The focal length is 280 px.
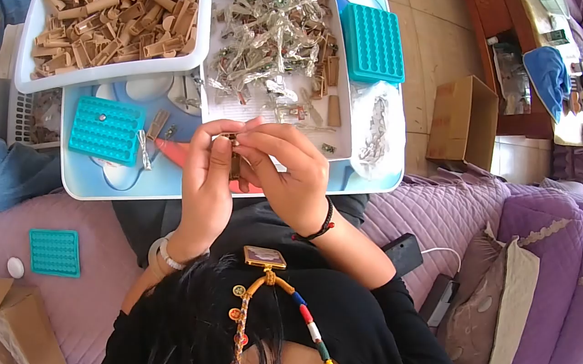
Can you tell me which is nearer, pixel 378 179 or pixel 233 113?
pixel 233 113

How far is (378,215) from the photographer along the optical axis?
594 millimetres

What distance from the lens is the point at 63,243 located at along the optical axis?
410mm

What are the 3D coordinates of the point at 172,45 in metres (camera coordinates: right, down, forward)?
(-0.138, -0.166, 0.286)

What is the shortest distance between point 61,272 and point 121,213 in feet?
0.667

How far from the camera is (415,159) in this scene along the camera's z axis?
1.120 metres

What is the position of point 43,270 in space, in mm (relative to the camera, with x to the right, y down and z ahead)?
(-507, 187, 389)

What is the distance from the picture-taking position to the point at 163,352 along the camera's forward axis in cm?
15.7

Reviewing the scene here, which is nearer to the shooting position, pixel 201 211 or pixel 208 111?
pixel 201 211

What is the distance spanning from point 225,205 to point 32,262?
1.679ft

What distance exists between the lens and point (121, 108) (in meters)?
0.358

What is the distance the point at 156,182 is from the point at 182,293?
22.3cm

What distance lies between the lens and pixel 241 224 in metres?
0.381

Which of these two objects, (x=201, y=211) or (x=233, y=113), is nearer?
(x=201, y=211)

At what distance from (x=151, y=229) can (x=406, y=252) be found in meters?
0.492

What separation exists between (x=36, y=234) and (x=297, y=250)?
52.6cm

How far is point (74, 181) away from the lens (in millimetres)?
356

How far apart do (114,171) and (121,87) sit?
0.136m

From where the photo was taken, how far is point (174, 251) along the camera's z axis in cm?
25.7

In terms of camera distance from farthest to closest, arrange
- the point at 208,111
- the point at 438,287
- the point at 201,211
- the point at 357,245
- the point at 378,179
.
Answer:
1. the point at 438,287
2. the point at 378,179
3. the point at 208,111
4. the point at 357,245
5. the point at 201,211

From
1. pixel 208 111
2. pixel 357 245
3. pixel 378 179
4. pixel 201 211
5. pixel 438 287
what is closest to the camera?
pixel 201 211

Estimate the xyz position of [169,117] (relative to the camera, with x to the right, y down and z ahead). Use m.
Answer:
(-0.179, -0.098, 0.381)

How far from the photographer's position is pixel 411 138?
1109 mm
